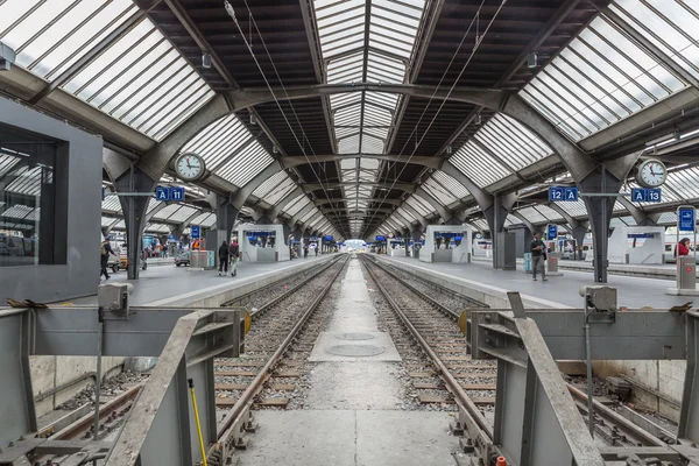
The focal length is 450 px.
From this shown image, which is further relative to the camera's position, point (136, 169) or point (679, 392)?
point (136, 169)

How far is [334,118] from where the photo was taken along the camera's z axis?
2298 cm

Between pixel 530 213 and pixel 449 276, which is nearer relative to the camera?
pixel 449 276

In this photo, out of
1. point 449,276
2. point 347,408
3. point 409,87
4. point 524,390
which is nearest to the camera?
point 524,390

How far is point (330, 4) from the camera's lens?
1242 centimetres

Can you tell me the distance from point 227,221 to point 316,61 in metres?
17.6

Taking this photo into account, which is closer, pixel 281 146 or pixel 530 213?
pixel 281 146

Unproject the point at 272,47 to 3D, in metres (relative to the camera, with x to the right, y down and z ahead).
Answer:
(-2.38, -5.71, 13.73)

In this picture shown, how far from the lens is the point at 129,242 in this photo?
1811 centimetres

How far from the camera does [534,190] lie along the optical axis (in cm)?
2778

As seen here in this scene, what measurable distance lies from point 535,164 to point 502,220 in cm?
659

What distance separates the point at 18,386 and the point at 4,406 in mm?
191

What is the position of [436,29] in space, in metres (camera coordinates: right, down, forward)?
(2.49, -5.83, 12.81)

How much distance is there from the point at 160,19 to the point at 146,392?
12.0 m

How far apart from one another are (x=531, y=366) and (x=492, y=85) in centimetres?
1597

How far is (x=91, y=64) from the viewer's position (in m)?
12.6

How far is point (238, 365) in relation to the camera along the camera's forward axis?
7.53m

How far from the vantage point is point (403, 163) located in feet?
106

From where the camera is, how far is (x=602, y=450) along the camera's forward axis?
3889 millimetres

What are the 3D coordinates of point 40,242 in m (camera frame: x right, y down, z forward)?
(-6.49, 0.21, 9.38)

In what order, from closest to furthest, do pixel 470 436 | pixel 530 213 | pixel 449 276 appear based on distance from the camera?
1. pixel 470 436
2. pixel 449 276
3. pixel 530 213

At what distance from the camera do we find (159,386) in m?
2.86

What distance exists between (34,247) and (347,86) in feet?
38.7
